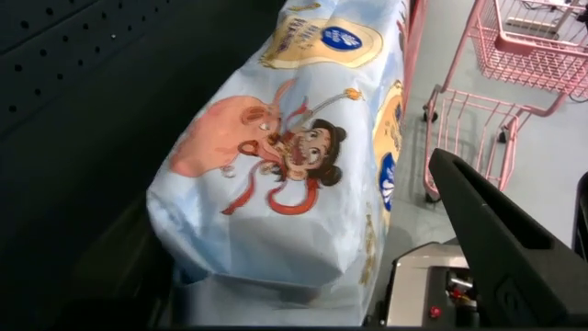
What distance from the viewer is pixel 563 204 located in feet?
4.56

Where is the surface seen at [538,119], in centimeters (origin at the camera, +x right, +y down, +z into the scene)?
(137.4, -29.6, 169.5)

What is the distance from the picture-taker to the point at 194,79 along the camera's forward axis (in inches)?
12.52

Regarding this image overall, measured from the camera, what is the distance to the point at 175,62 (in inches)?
13.09

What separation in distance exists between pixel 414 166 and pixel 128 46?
1.29 meters

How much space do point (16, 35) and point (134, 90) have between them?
9.2cm

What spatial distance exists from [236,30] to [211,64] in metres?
0.07

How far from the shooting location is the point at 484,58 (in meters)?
0.92

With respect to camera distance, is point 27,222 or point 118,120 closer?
point 27,222

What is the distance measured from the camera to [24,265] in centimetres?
19.6

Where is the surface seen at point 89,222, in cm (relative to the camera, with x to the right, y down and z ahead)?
(-14.6, 3.6, 21.5)

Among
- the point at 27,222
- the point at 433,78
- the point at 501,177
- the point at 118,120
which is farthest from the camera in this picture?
the point at 433,78

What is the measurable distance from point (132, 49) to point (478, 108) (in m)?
1.87

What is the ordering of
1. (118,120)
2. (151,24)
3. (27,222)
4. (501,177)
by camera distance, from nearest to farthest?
(27,222) < (118,120) < (151,24) < (501,177)

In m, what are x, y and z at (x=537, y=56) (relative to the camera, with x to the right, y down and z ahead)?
(0.638, -0.303, 0.794)

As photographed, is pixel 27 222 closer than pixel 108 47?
Yes

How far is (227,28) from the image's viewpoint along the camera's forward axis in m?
0.38

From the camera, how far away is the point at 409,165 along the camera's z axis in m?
1.38

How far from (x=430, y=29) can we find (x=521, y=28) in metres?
0.60

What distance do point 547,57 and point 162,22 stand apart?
94.2 centimetres

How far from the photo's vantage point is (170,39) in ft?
1.17

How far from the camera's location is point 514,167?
1.48 m

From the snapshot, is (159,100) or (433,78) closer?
(159,100)
